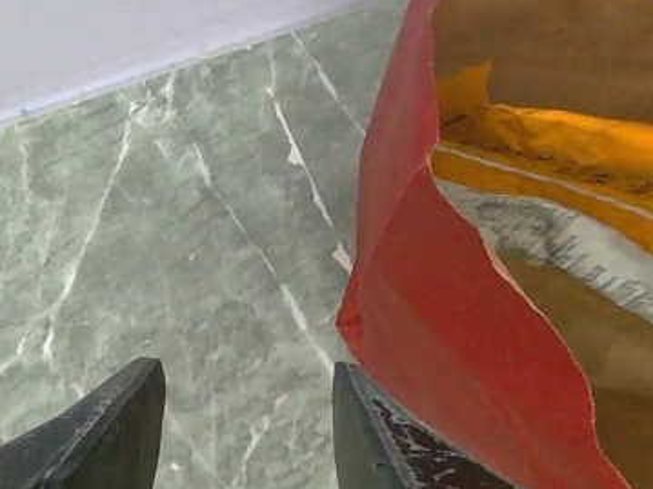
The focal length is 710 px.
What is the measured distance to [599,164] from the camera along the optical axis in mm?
320

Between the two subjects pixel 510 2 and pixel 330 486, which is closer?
pixel 510 2

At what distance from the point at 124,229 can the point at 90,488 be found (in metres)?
0.36

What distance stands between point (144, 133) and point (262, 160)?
0.08 m

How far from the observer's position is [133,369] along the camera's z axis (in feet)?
0.42

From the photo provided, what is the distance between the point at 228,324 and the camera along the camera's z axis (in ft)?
1.34

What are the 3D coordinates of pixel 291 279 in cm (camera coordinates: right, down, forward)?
(-2.1, 2.1, 42.0)

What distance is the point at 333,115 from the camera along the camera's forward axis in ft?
1.53

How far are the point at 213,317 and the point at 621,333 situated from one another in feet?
0.71

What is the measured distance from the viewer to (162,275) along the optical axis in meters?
0.42

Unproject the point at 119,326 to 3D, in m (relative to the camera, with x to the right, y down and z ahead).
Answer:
(-0.120, 0.047, 0.403)

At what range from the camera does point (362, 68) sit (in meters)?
0.48

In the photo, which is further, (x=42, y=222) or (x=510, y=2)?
(x=42, y=222)

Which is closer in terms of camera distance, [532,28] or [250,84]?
[532,28]

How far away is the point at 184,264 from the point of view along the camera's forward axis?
0.42m

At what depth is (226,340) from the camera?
40.3cm

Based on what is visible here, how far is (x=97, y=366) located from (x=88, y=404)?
0.30 metres
